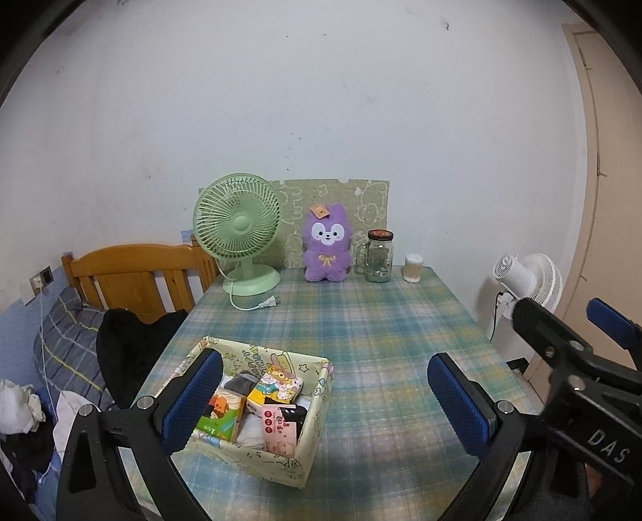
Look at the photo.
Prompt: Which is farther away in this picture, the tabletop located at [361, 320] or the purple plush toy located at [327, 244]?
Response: the purple plush toy

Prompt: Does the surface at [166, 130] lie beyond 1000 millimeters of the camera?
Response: no

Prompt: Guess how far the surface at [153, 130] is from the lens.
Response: 556 millimeters

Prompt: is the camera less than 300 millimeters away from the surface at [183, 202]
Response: no

